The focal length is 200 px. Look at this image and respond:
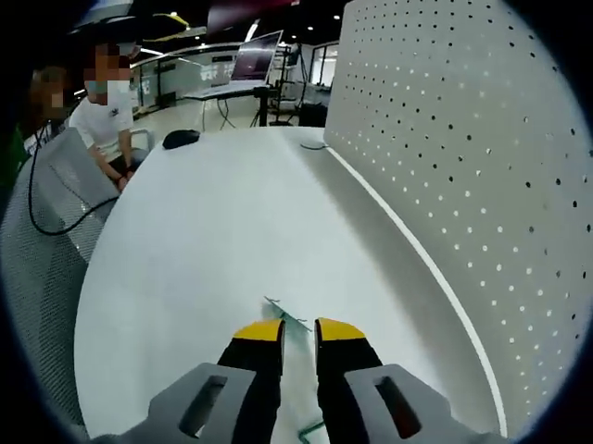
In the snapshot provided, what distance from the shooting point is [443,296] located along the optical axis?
17.0cm

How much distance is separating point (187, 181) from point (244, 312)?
0.761ft

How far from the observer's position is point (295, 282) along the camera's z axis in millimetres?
172

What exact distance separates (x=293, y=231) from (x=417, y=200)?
0.158 meters

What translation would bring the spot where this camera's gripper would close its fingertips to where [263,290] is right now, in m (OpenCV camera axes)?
(-0.042, -0.002, 0.034)

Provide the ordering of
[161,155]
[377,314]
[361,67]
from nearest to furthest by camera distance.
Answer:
[377,314], [361,67], [161,155]

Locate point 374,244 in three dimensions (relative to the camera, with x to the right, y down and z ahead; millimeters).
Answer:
(88, 18, 218)

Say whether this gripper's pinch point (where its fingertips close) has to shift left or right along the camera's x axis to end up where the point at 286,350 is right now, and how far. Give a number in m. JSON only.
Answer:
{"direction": "left", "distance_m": 0.021}

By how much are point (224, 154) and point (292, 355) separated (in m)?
0.364

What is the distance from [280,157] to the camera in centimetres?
35.7

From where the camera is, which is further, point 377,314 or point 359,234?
point 359,234

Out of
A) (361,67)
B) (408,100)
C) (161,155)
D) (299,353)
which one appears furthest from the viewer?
(161,155)

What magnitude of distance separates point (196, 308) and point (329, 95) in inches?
108.14

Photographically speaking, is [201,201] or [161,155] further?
[161,155]

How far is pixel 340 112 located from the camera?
0.334 metres

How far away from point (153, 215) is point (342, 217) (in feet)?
0.829

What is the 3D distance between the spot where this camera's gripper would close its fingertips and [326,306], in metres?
0.035

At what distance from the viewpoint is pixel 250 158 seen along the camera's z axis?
0.342m

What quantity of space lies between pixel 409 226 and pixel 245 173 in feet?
0.844

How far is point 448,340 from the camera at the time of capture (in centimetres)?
13.1

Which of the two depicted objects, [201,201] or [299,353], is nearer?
[299,353]

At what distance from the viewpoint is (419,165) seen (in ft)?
0.643

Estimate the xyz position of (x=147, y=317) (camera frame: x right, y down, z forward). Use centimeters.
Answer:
(-13.3, 7.8, 12.0)

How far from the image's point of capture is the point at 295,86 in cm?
423.2

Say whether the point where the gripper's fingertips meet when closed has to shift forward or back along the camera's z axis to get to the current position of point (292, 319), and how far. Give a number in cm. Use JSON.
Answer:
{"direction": "forward", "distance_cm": 1.8}

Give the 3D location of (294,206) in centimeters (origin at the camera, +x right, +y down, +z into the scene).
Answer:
(-0.7, -2.9, 25.1)

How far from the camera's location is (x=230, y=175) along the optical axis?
29.3 cm
